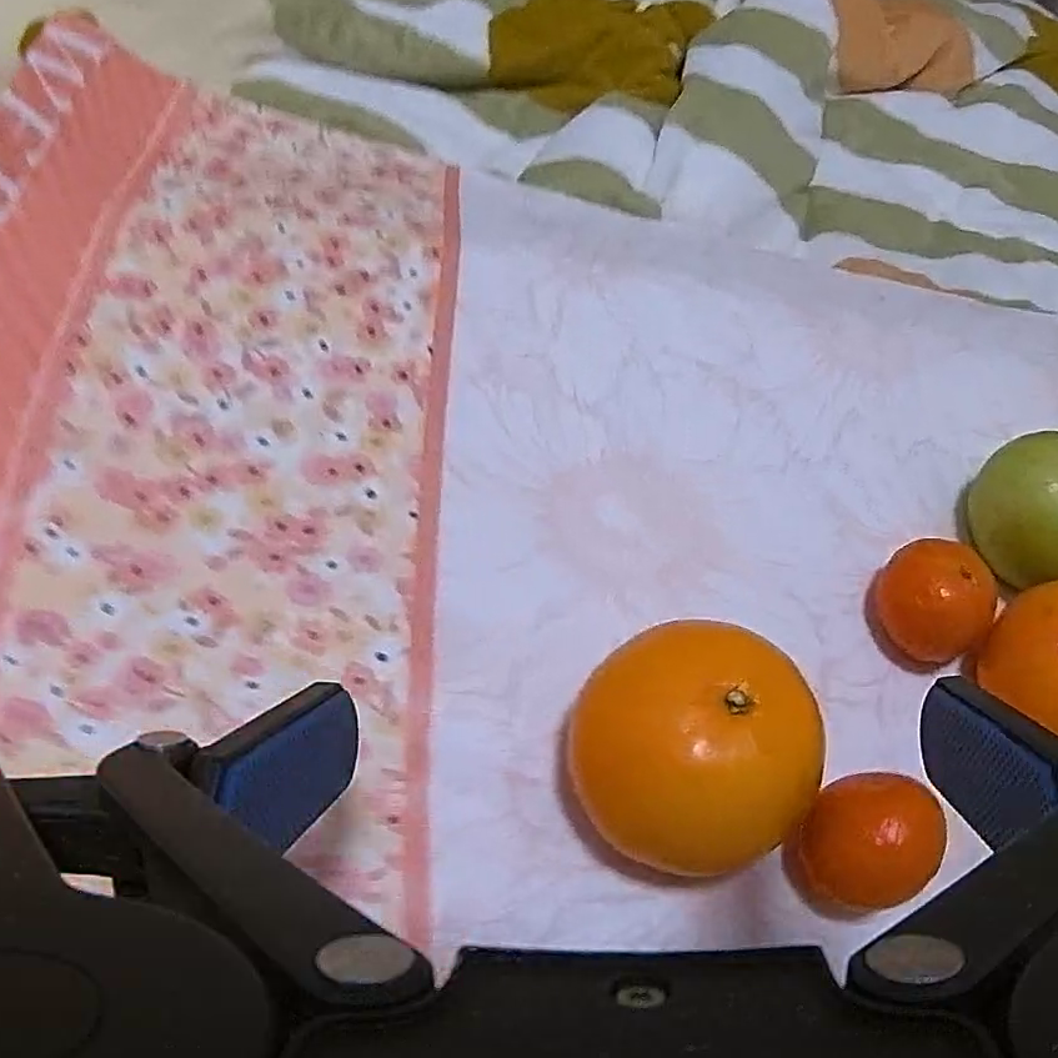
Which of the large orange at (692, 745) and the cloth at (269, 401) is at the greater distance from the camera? The cloth
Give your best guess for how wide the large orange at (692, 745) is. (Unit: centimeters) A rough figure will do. 6 centimeters
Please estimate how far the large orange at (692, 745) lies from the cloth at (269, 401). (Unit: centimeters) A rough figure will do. 15 centimeters
